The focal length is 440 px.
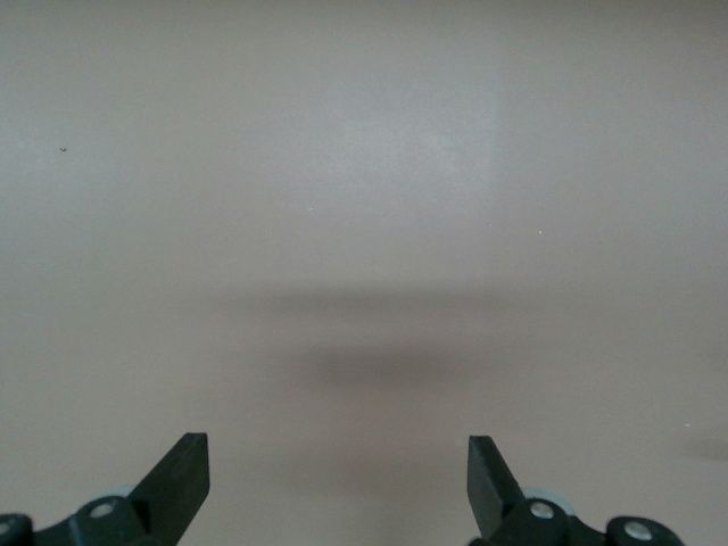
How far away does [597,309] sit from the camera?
0.54m

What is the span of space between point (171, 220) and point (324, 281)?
20.7cm

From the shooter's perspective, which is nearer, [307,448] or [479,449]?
[479,449]

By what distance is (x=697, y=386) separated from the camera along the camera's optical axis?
0.54 m

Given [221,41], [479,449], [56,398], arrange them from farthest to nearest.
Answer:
[56,398], [221,41], [479,449]

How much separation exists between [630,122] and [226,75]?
1.548ft

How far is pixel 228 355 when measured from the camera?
0.57 meters

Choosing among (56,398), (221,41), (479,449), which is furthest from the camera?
(56,398)

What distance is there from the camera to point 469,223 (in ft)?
1.73

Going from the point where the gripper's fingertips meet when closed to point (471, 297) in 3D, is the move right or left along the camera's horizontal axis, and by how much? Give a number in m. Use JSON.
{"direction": "right", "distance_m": 0.138}

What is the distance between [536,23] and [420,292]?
1.092 feet

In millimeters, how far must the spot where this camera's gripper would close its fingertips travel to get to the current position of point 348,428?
436

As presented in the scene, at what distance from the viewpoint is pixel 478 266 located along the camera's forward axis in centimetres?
53.6

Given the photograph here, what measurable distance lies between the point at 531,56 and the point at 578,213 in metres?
0.19

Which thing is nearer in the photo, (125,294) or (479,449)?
(479,449)

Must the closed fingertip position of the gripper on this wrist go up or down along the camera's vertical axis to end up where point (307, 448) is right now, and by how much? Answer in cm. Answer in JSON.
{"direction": "down", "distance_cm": 16.6}

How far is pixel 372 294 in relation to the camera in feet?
1.80

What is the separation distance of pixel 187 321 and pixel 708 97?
67.3 centimetres

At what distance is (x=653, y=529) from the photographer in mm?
93

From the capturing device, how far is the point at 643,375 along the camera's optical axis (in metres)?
0.54

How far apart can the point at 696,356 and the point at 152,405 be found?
0.70m

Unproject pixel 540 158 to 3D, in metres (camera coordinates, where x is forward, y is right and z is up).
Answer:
(0.512, 0.202, 0.139)

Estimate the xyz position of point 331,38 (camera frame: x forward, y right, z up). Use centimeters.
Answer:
(50.5, -4.1, 27.6)

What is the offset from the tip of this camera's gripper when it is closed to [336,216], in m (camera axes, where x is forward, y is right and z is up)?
(0.372, -0.028, 0.137)

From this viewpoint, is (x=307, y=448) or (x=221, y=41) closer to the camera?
(x=221, y=41)

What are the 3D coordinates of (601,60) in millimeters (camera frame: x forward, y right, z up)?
(492, 263, 244)

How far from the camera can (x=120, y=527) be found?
0.322 feet
